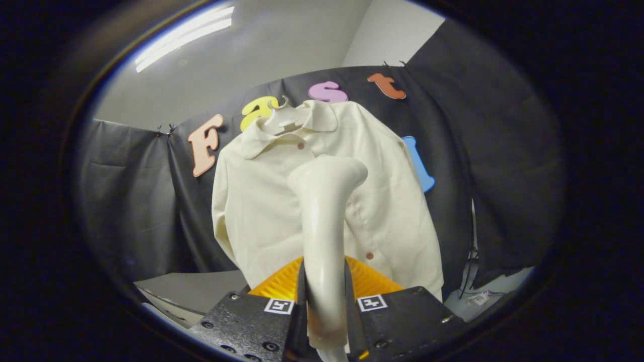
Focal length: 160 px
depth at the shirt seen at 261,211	29 cm
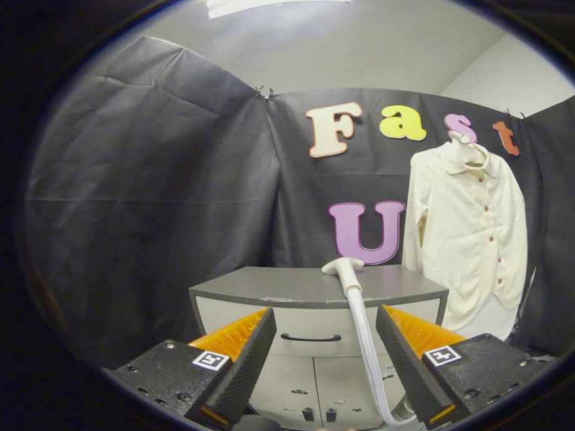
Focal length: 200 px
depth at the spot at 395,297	28 cm
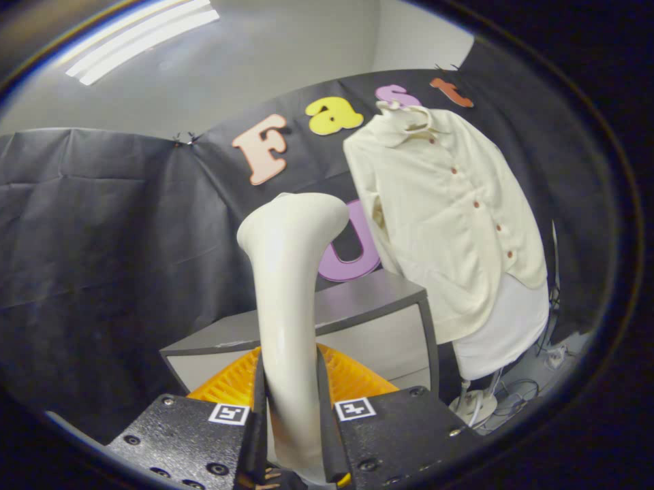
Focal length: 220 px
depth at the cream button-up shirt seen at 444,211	43 cm
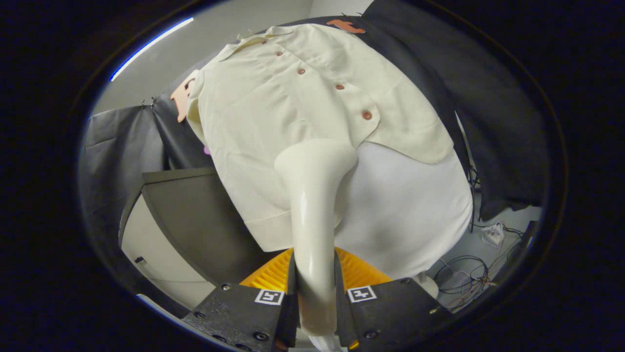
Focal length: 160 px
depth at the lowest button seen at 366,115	22 cm
